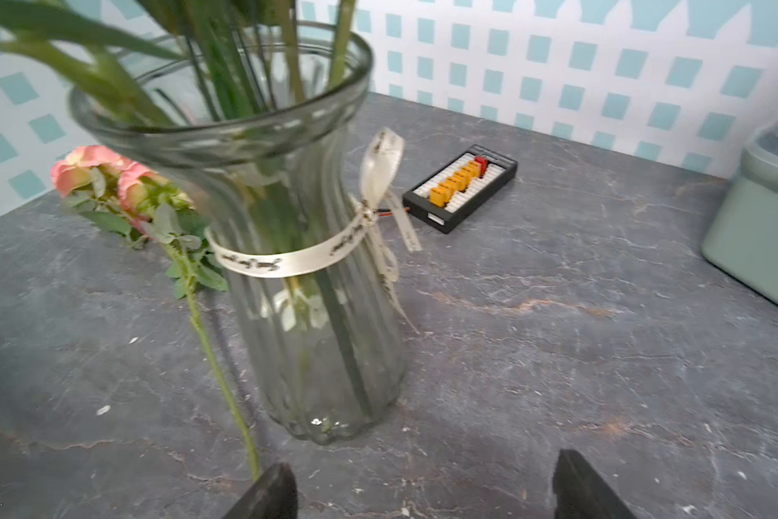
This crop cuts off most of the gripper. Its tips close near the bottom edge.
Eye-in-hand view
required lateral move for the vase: left
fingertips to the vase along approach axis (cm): 6
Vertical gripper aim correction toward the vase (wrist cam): up
